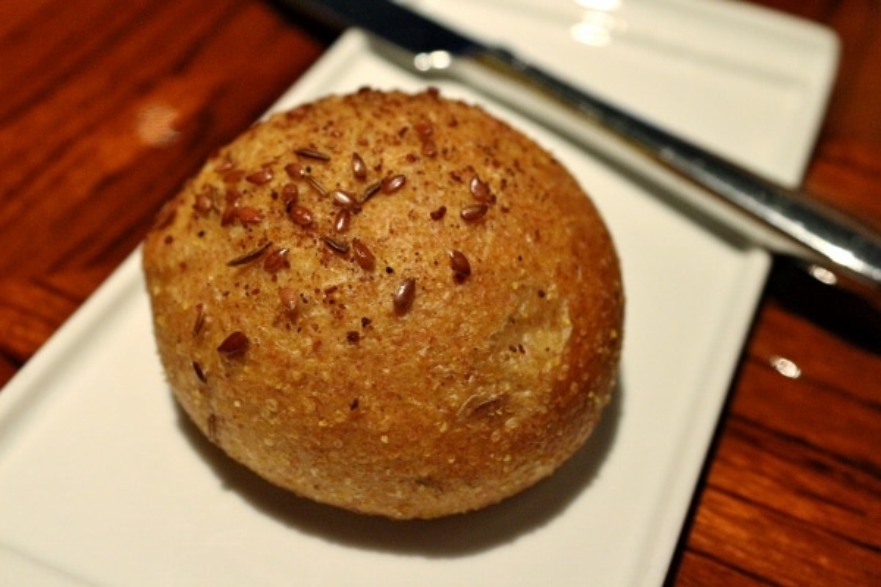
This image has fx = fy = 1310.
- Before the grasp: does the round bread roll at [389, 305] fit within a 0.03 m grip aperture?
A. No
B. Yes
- A
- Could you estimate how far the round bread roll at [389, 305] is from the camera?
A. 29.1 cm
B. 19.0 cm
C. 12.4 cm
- B
